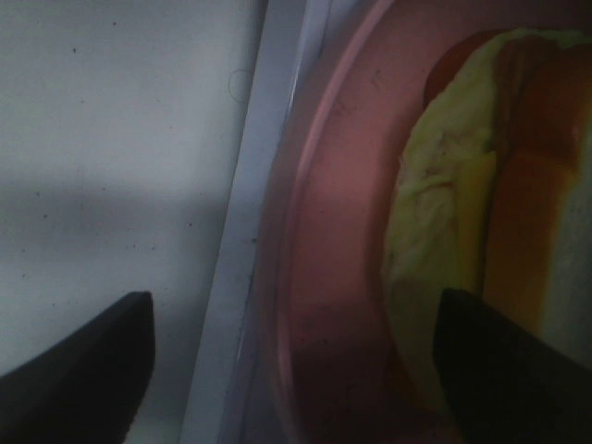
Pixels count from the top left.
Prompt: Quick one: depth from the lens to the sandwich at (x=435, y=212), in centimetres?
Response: About 15.1 centimetres.

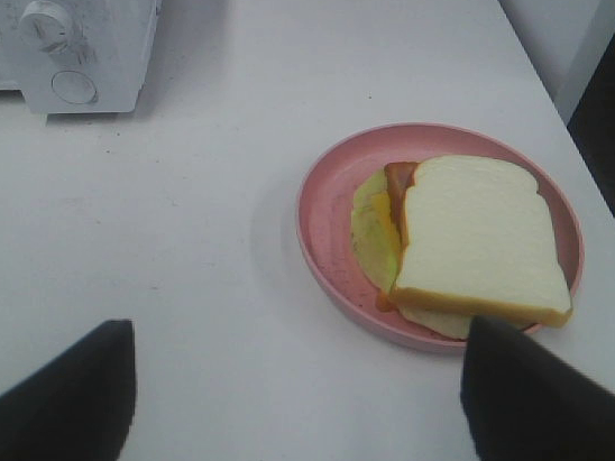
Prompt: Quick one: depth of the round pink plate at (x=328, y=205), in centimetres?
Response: About 45.1 centimetres.

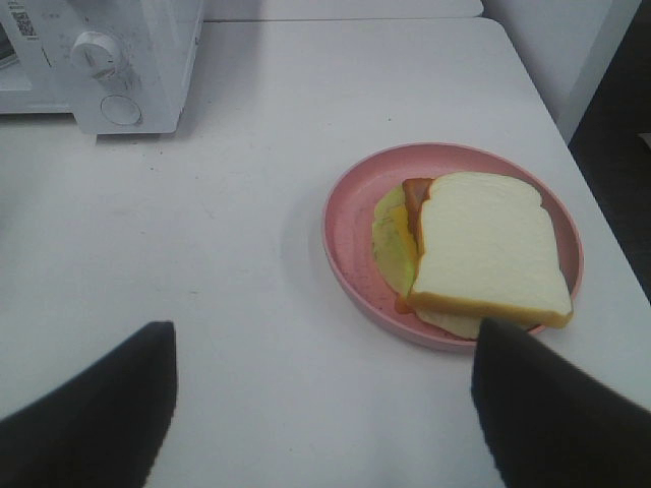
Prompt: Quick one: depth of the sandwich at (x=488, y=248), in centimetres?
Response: About 37.5 centimetres.

